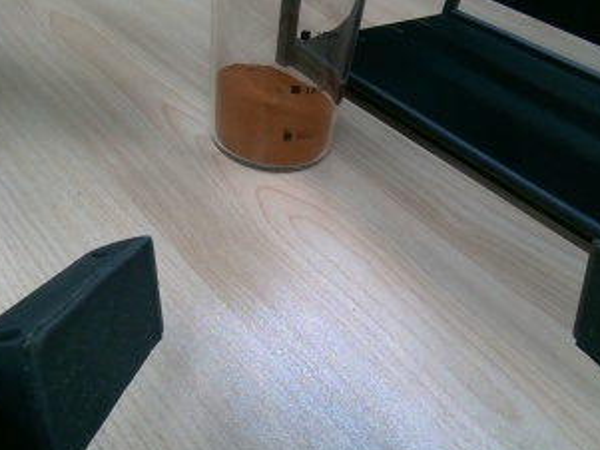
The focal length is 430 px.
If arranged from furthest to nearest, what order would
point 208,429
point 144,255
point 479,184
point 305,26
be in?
point 479,184 → point 305,26 → point 208,429 → point 144,255

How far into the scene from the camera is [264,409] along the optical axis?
0.17 metres

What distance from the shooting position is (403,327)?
0.679 feet

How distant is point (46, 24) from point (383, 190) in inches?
12.84

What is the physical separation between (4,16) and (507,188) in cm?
43.4

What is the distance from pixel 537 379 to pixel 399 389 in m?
0.07

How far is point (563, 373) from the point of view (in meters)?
0.20

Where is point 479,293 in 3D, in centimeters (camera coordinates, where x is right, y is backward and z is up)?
(9.7, -22.8, -3.7)

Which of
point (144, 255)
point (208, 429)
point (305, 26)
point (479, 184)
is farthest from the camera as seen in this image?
point (479, 184)

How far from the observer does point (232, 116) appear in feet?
0.87

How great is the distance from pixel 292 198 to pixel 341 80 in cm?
7.7

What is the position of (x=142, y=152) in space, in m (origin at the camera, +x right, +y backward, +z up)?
(-0.098, -0.277, 0.046)

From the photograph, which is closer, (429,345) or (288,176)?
(429,345)

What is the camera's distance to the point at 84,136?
281 mm

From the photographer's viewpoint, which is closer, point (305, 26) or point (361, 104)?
point (305, 26)

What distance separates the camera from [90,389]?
0.237 ft

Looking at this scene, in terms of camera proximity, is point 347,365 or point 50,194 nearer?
point 347,365

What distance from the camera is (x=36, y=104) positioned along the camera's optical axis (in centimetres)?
29.9

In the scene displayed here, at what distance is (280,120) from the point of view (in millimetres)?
257

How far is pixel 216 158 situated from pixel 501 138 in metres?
0.21

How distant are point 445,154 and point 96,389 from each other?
29.6 centimetres

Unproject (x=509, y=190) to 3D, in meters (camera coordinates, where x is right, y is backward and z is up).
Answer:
(0.149, -0.297, 0.025)

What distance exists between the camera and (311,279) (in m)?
0.22
